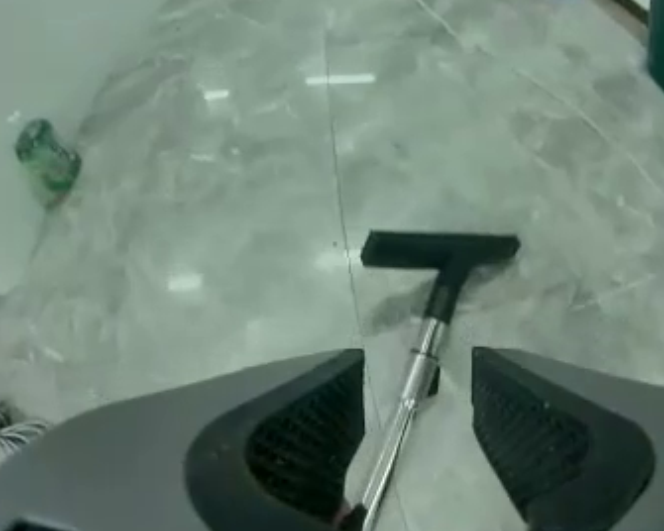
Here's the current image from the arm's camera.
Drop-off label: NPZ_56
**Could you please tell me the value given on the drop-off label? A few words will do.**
NPZ_56

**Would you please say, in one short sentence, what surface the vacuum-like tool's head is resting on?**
The tool's head is resting on the shiny, marbled floor.

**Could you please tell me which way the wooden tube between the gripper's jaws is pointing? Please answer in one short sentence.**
The tube is not wooden; it is shiny metal, and it points up and slightly to the right.

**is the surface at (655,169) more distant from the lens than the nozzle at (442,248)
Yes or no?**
yes

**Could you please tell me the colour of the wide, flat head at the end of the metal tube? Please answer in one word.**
Black

